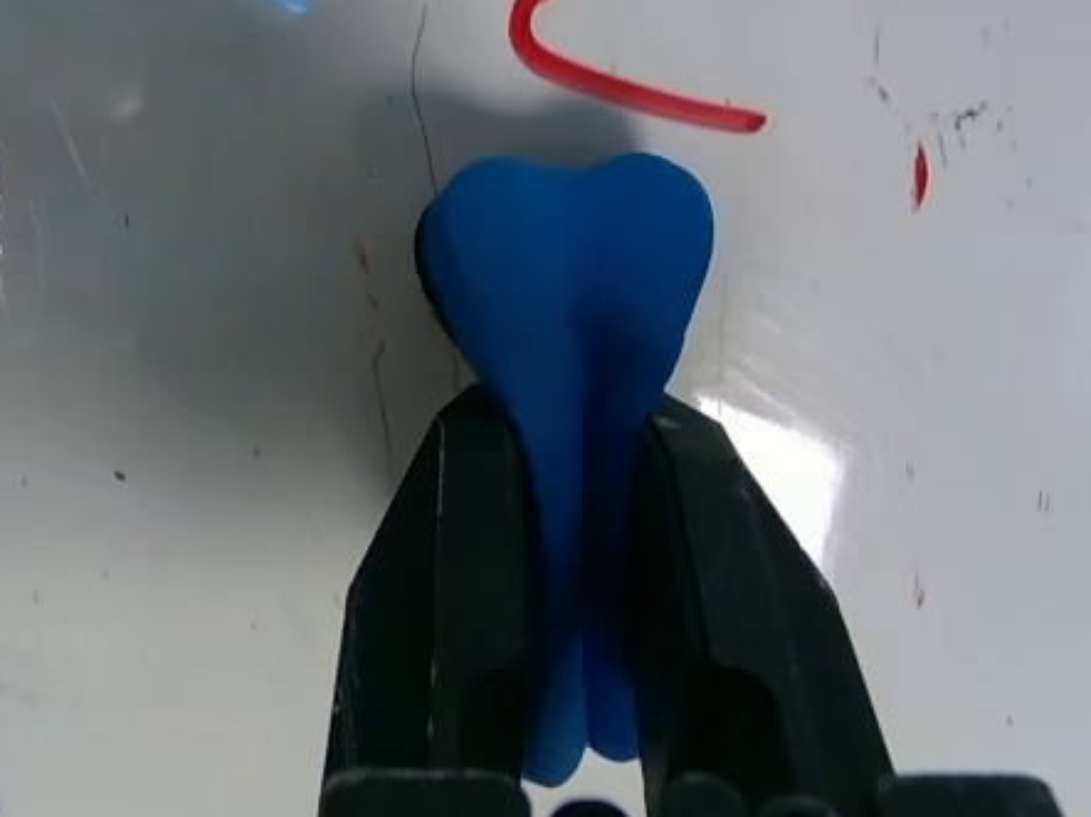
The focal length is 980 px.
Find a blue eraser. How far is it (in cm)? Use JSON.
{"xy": [564, 267], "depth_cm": 10.7}
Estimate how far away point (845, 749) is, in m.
0.07
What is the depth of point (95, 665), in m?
0.14
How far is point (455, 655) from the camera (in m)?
0.08
